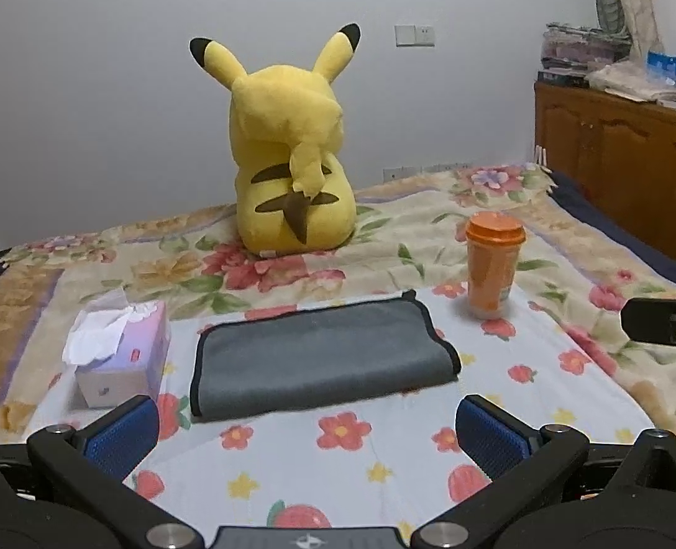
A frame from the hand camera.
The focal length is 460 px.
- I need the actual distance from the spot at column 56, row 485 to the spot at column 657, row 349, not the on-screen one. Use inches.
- Approximately 27.2 in
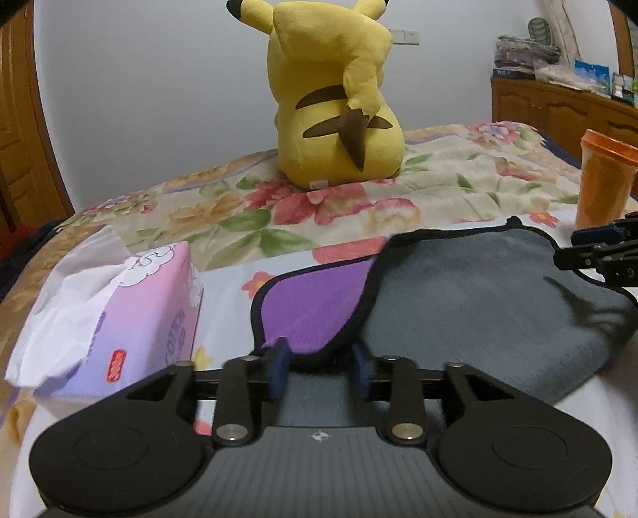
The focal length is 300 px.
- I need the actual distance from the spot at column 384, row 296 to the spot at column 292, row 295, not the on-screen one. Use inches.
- Approximately 2.9 in
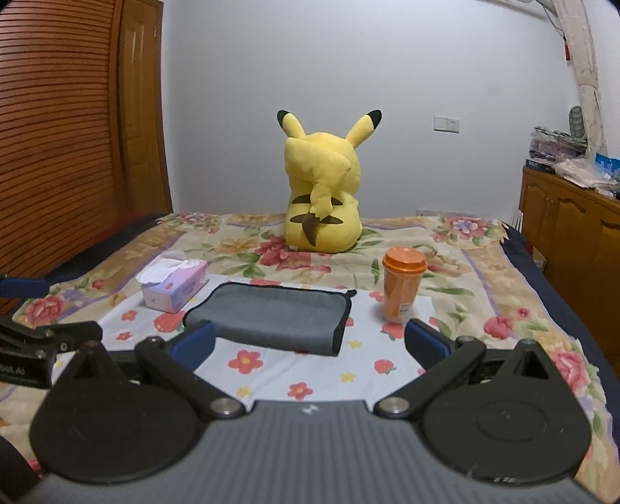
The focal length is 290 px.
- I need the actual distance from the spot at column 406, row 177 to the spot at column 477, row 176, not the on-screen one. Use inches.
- Approximately 19.2 in
